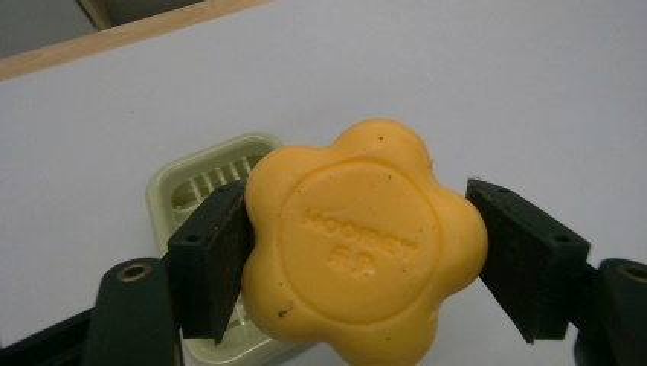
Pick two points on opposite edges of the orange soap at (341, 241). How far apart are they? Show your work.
Physical size: about 5.2 cm
Opposite edges: (257, 241), (486, 241)
Size in pixels = 486 - 257 = 229 px
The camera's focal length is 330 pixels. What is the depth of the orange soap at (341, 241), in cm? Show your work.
Depth = focal length * physical size / size in pixels = 330 * 5.2 / 229 = 7.5 cm
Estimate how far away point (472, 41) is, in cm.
30.0
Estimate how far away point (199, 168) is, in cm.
20.3
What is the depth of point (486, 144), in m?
0.24
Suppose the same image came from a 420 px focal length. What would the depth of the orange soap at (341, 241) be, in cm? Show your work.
Depth = focal length * physical size / size in pixels = 420 * 5.2 / 229 = 9.5 cm
